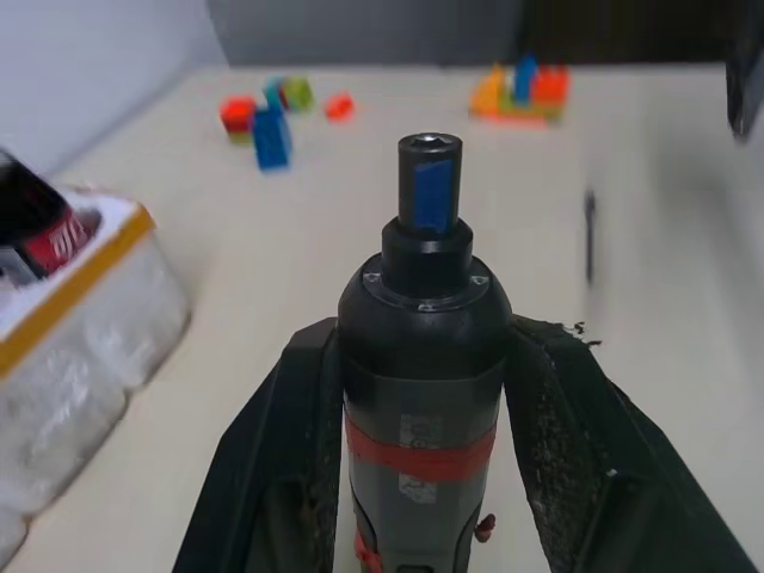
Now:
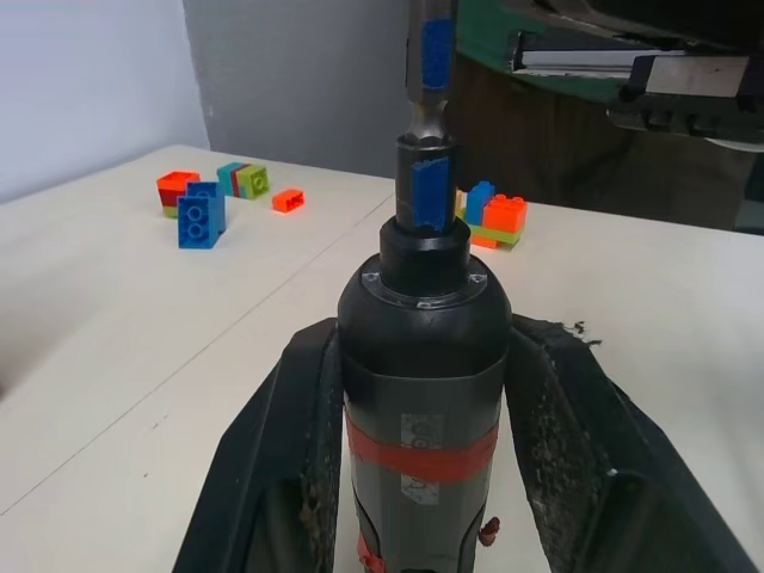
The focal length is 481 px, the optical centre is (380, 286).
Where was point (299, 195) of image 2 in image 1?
[346, 98]
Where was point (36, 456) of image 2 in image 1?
[245, 346]
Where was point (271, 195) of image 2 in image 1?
[320, 104]
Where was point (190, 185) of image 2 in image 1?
[256, 112]
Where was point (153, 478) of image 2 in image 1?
hidden
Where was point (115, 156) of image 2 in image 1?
[152, 94]
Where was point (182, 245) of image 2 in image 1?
[263, 168]
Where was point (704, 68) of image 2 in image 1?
out of view
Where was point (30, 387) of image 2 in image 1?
[209, 302]
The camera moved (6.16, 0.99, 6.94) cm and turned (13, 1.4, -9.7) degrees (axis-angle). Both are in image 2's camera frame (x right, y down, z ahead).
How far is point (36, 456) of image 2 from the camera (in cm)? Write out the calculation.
In image 1: (245, 346)
Lens distortion: small
Without the rotation = (245, 346) rotated by (-13, -1.4, 9.7) degrees = (207, 436)
Disparity in x = 207 - 36 = 171 px
Pixels from centre = 207 - 380 = -173 px
Depth = (focal length * move right - pixels from centre * move ahead) / disparity = (481 * 6.16 - (-173) * 6.94) / 171 = (2962.96 - (-1200.62)) / 171 = 4163.58 / 171 = 24.3 cm
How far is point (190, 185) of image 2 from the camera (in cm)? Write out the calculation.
In image 1: (256, 112)
Lens distortion: small
Without the rotation = (256, 112) rotated by (-13, -1.4, 9.7) degrees = (272, 209)
Disparity in x = 272 - 190 = 82 px
Pixels from centre = 272 - 380 = -108 px
Depth = (focal length * move right - pixels from centre * move ahead) / disparity = (481 * 6.16 - (-108) * 6.94) / 82 = (2962.96 - (-749.52)) / 82 = 3712.48 / 82 = 45.3 cm
